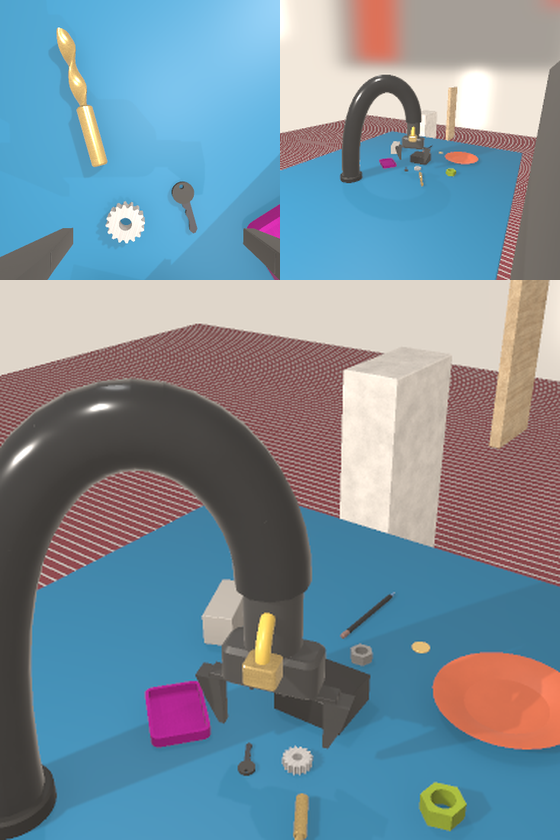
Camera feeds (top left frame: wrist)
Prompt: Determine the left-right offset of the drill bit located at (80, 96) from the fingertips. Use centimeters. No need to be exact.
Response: left 6

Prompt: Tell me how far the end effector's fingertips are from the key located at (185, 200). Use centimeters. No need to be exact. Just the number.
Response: 5

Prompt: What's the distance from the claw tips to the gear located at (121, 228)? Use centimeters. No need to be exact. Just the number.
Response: 5

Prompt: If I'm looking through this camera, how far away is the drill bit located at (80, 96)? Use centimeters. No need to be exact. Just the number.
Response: 14

